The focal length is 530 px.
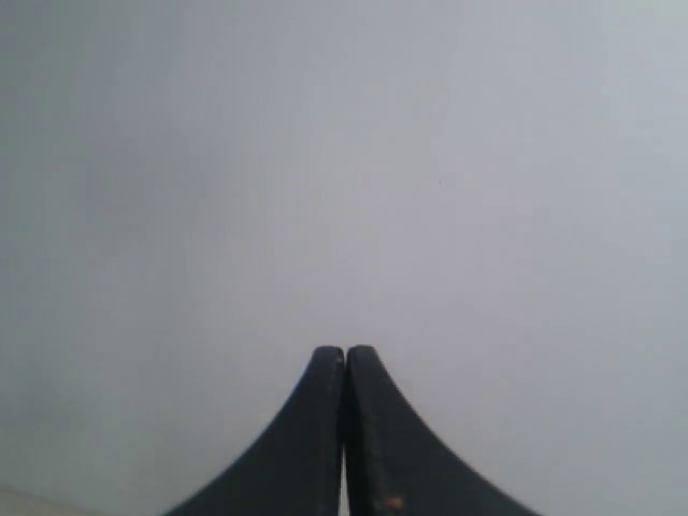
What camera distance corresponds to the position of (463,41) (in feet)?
1.413

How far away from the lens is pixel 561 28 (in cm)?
41.7

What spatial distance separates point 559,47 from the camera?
0.418 m

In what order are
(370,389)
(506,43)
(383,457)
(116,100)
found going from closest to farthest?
(383,457) < (370,389) < (506,43) < (116,100)

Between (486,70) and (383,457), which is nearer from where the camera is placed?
(383,457)

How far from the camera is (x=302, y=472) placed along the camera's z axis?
0.070m

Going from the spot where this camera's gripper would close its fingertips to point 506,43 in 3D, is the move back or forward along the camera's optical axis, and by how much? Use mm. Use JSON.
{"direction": "forward", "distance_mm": 305}

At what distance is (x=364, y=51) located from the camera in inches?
17.51

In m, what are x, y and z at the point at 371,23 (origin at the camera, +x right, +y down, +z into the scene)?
(0.024, -0.178, 0.442)

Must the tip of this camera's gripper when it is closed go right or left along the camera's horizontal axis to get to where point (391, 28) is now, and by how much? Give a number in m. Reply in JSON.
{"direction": "right", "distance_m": 0.041}

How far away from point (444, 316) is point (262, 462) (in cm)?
38.8

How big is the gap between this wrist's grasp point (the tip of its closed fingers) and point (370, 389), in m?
0.027

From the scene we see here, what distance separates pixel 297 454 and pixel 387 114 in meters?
0.396

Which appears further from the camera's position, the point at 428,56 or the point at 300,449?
the point at 428,56

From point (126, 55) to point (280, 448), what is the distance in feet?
1.588

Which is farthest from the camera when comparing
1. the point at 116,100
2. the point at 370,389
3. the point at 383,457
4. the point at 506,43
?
the point at 116,100

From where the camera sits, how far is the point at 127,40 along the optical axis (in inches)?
18.84

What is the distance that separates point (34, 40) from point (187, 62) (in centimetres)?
15.0

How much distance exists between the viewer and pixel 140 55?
478 millimetres

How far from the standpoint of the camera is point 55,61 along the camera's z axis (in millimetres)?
490

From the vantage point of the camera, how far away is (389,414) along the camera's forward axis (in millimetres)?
86

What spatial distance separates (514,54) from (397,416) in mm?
402

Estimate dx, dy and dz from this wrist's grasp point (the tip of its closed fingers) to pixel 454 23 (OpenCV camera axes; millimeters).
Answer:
(91, -205, 311)

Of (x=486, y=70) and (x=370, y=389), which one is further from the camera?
(x=486, y=70)

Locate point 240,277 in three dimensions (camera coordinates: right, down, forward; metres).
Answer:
(-0.092, 0.036, 0.475)

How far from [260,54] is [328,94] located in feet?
0.227

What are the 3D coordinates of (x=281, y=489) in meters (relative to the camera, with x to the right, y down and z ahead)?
(-0.008, 0.031, 0.065)
